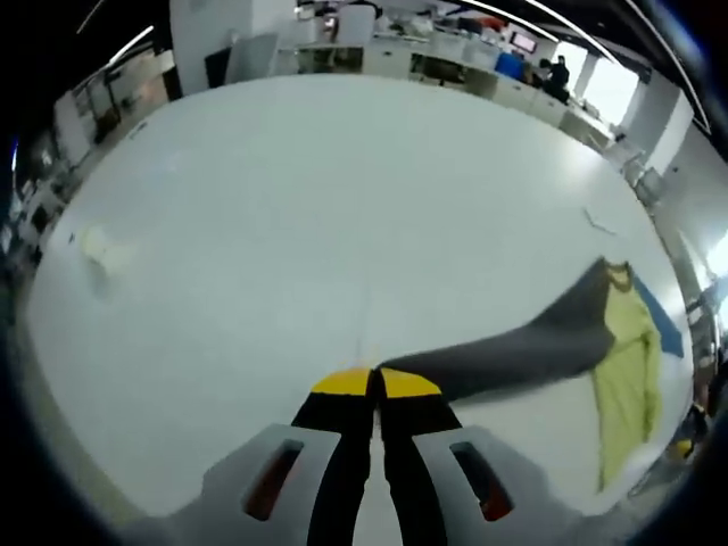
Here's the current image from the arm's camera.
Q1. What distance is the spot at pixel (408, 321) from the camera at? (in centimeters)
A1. 21.7 cm

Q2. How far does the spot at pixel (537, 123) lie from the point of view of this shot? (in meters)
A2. 0.626 m

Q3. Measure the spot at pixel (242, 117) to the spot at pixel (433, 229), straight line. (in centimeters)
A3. 51.9 cm

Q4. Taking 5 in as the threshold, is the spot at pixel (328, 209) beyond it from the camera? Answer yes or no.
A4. Yes

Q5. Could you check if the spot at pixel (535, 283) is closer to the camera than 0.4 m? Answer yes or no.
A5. Yes

